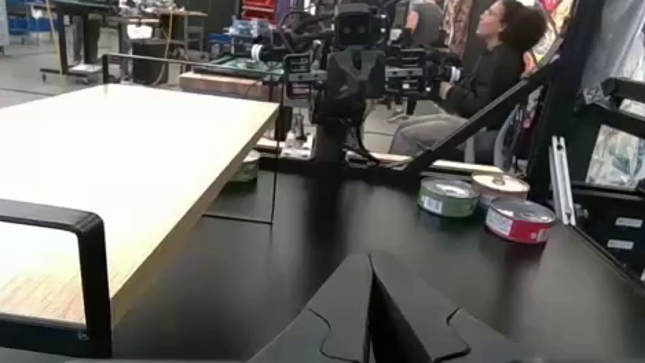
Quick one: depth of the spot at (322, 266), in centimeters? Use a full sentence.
The spot at (322, 266) appears at a camera distance of 47.4 centimeters.

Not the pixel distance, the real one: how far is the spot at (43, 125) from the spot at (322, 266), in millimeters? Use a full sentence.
The spot at (43, 125) and the spot at (322, 266) are 283 millimeters apart.

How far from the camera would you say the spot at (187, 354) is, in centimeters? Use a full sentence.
The camera is separated from the spot at (187, 354) by 33.1 centimeters.

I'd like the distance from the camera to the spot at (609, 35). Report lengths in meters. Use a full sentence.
The distance between the lens and the spot at (609, 35) is 3.342 meters.

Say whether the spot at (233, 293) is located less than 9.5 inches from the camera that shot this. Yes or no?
No

